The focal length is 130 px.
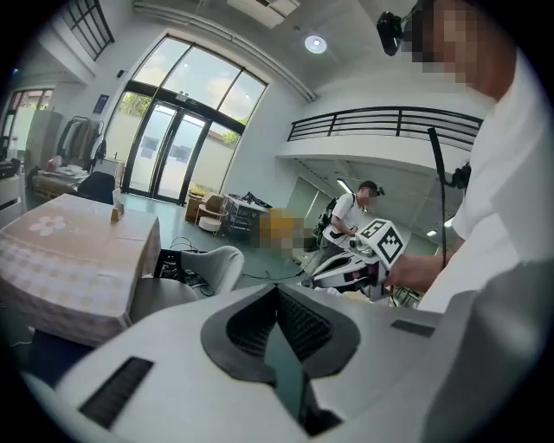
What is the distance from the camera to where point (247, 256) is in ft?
7.16

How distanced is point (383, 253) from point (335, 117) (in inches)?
147.24

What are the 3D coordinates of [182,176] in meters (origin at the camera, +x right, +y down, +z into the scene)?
(-2.499, -1.204, 2.959)

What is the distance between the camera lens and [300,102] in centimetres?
360.0

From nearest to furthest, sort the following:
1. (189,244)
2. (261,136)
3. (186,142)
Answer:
(189,244) < (186,142) < (261,136)

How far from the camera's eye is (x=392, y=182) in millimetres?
2461

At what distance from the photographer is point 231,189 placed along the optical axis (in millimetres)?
3589

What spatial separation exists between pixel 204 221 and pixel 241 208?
2.644 feet

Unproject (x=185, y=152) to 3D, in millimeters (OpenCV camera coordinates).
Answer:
(-2358, -1793, 2796)

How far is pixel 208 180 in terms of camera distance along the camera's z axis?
11.109ft

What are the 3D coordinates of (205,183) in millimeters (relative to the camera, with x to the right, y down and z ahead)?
(-1993, -1058, 3381)

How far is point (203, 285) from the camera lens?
3.896 ft

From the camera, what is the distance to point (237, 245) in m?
2.45

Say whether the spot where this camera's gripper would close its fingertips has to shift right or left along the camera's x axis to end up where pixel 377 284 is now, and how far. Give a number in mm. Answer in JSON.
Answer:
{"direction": "right", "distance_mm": 180}

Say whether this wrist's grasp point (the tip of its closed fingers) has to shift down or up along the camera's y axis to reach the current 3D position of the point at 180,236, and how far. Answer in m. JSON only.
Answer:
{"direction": "down", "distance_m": 0.201}

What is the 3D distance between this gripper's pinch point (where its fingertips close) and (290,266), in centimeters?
250.3

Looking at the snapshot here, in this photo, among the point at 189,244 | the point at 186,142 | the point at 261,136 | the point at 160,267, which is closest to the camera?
the point at 160,267

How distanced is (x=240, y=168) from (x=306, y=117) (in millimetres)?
2736

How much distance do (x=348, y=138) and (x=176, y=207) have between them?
14.168ft

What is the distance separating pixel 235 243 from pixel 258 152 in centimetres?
272.5

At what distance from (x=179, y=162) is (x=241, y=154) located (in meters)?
1.70

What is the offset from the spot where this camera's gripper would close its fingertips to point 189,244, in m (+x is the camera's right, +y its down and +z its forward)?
(-1.329, 0.304, 1.657)

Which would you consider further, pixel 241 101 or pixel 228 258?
pixel 241 101

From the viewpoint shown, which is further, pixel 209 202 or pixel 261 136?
pixel 261 136

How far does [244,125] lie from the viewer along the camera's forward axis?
10.823 ft

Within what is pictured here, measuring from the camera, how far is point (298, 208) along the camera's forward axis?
16.832 ft

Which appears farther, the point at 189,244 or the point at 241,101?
the point at 241,101
